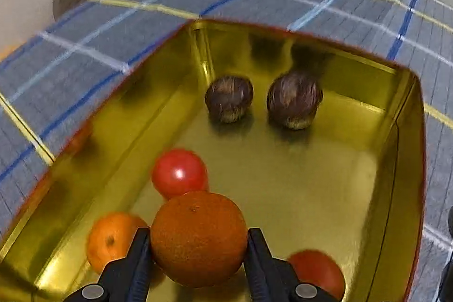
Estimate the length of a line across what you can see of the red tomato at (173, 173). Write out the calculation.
True size: about 3.2 cm
Edges: (151, 179), (206, 165)
Size in pixels = sqrt((206 - 151)^2 + (179 - 165)^2) = 57 px
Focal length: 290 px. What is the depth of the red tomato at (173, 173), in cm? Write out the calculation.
Depth = focal length * true size / size in pixels = 290 * 3.2 / 57 = 16.3 cm
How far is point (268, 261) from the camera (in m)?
0.094
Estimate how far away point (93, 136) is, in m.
0.165
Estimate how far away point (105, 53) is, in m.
0.294
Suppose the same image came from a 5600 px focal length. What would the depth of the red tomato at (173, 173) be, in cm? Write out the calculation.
Depth = focal length * true size / size in pixels = 5600 * 3.2 / 57 = 314.4 cm
